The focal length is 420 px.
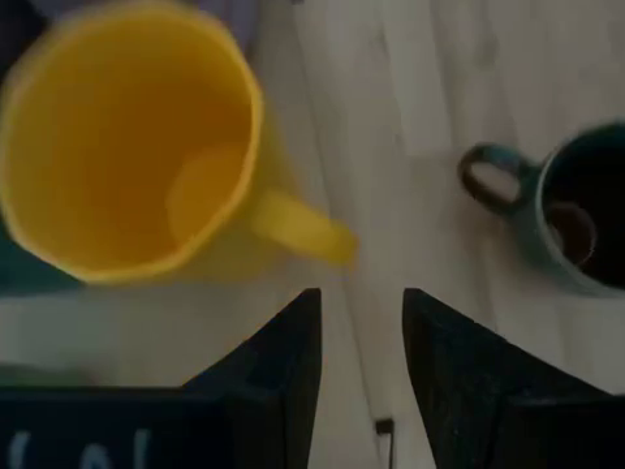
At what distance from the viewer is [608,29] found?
1.140ft

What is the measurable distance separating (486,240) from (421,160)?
0.09 m

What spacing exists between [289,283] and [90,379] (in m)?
0.11

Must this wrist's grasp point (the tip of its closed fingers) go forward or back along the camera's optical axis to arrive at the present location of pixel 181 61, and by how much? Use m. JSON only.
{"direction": "forward", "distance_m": 0.048}

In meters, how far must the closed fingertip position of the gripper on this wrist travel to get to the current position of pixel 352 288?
0.24

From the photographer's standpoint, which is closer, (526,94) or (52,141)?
(52,141)

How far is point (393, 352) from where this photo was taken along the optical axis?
33.4 cm

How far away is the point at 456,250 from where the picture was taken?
1.110 ft

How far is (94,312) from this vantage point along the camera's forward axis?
0.23 metres

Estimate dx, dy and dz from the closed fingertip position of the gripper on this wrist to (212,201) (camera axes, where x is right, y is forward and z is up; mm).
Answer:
(-63, 96, 36)

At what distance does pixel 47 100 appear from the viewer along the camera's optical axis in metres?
0.15

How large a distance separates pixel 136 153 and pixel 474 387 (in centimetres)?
17.0

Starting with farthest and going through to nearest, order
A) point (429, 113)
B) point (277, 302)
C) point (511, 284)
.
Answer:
point (429, 113), point (511, 284), point (277, 302)

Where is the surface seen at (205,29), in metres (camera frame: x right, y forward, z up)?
(-0.034, 0.137, 0.066)

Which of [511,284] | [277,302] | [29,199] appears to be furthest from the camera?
[511,284]

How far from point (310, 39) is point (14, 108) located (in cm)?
30.5

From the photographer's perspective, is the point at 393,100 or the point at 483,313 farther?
the point at 393,100

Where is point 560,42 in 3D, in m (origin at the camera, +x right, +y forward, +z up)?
(0.214, 0.353, 0.166)

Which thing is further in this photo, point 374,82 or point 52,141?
point 374,82

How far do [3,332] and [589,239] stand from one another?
1.285ft

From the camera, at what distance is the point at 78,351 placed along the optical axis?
0.22 m

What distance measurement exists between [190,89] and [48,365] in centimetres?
16.3

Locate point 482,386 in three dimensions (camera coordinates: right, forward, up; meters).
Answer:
(0.026, 0.063, -0.023)

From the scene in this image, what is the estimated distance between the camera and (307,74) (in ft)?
1.27

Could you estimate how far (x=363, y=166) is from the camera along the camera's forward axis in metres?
0.36

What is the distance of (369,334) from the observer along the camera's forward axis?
340mm

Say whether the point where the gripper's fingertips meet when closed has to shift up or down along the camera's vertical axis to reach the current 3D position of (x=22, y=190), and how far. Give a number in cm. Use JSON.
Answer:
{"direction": "up", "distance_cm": 3.4}
